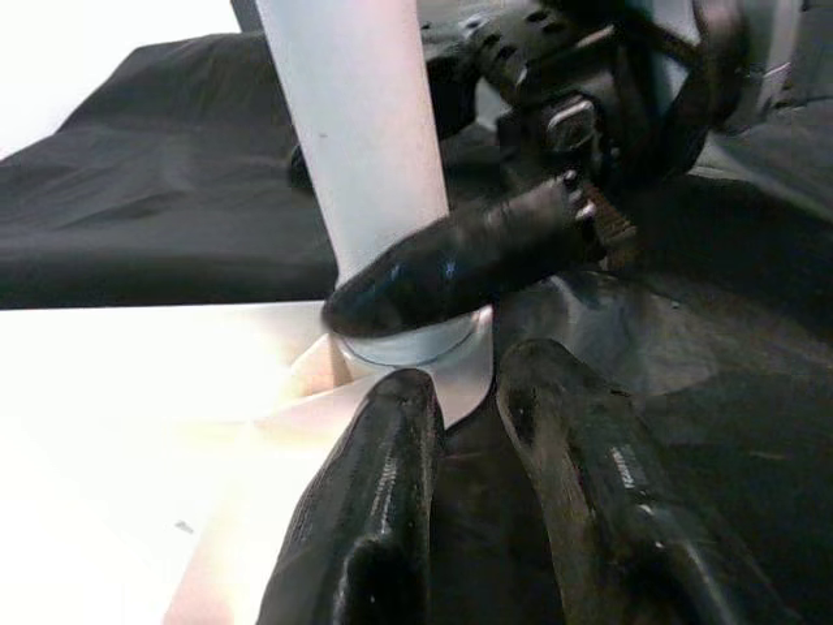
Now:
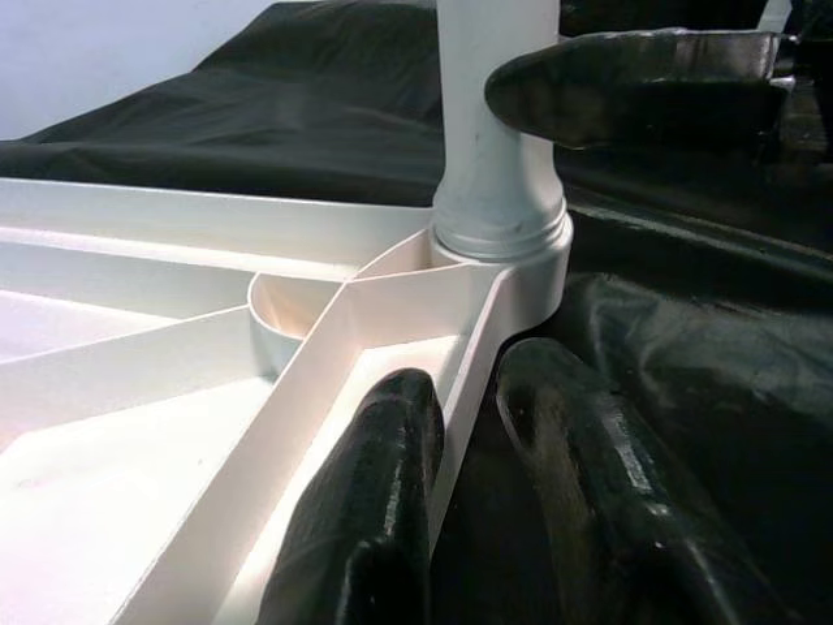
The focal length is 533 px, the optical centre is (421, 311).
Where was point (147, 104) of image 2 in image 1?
[8, 181]
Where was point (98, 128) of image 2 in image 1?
out of view
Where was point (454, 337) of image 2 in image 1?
hidden
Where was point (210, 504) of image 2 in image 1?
out of view
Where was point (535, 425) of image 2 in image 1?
on the gripper
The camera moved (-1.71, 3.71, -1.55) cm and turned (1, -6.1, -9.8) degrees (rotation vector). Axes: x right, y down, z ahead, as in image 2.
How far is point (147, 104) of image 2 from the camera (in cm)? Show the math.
Match in image 1: (8, 181)
Lens distortion: small
Without the rotation = (8, 181) rotated by (-1, 6.1, 9.8) degrees = (118, 141)
Disparity in y = 141 - 104 = 37 px
Pixels from centre = 141 - 311 = -170 px
Depth = (focal length * move down - pixels from centre * move ahead) / disparity = (533 * 3.71 - (-170) * (-1.55)) / 37 = (1977.43 - 263.5) / 37 = 1713.93 / 37 = 46.3 cm
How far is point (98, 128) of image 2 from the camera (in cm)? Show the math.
Match in image 1: out of view, so can't triangulate
Depth by eye: about 42.8 cm
